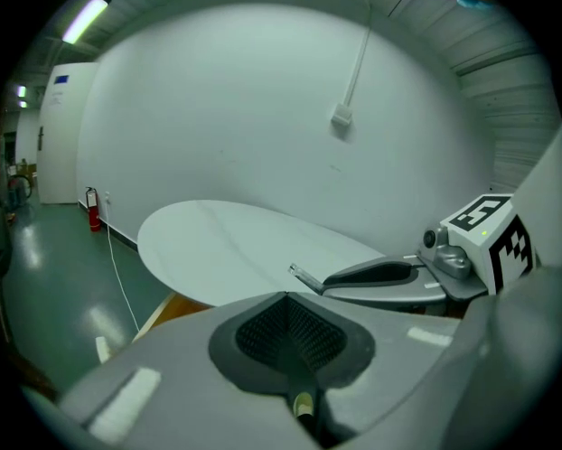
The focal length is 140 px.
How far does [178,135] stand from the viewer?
59.2 cm

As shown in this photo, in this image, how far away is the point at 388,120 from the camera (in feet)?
1.692

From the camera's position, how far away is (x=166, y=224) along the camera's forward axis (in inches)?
11.41

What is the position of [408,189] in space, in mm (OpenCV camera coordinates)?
(787, -221, 637)

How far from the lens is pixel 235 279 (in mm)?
225

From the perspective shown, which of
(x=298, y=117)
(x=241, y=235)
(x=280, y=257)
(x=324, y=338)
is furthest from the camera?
(x=298, y=117)

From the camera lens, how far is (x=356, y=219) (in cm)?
71.7

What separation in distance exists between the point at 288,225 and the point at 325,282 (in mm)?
445

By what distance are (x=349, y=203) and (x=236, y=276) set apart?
0.678m

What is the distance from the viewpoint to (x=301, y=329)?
3.24 inches

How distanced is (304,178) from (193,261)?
59.9 centimetres

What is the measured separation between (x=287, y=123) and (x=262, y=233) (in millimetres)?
547

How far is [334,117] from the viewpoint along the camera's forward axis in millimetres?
517

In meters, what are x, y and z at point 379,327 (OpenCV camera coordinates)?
(0.045, 0.048, 0.045)

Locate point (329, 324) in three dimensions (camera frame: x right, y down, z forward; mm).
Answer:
(25, 53, 60)

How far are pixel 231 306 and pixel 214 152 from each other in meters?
0.768

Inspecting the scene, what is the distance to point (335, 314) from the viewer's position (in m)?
0.066

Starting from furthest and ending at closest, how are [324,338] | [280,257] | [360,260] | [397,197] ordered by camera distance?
1. [397,197]
2. [360,260]
3. [280,257]
4. [324,338]

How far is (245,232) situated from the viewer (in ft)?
1.301

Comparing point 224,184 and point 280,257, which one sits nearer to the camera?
point 280,257

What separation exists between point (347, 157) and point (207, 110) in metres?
0.781

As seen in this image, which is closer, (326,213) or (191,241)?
(191,241)

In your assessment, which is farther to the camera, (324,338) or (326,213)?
(326,213)
